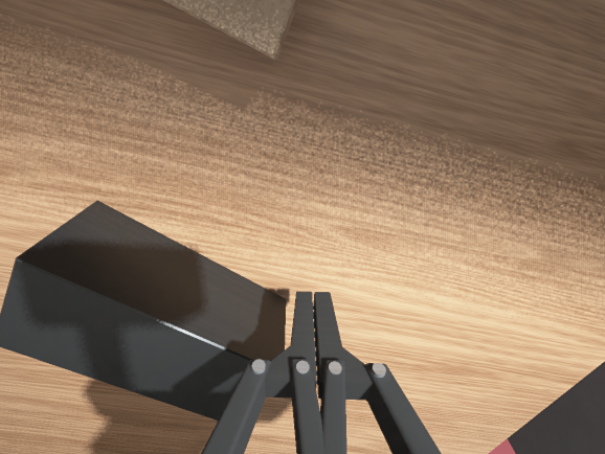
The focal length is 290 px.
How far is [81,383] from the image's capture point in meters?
0.221

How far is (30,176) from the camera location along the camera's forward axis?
13.7cm

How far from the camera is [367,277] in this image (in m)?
0.176

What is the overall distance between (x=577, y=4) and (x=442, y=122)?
0.058 metres

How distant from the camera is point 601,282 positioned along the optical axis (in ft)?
0.602

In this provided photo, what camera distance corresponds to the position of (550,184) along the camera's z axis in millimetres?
149

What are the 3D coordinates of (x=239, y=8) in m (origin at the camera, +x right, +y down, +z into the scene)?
(-0.019, -0.065, 0.085)

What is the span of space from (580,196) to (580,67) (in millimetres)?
65

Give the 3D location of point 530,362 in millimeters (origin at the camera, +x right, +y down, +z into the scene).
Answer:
(173, 103, 222)

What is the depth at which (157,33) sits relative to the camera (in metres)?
0.112

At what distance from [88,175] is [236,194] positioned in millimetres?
72

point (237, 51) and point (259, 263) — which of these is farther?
point (259, 263)

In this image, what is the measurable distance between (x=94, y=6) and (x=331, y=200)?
12.3cm

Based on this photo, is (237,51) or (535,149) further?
(535,149)

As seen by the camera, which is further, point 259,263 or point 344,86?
point 259,263

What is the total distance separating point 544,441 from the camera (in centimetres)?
42.5

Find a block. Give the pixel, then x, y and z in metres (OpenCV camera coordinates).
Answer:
[138, 312], at (-0.067, 0.035, 0.114)

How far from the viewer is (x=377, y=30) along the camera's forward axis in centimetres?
11.4
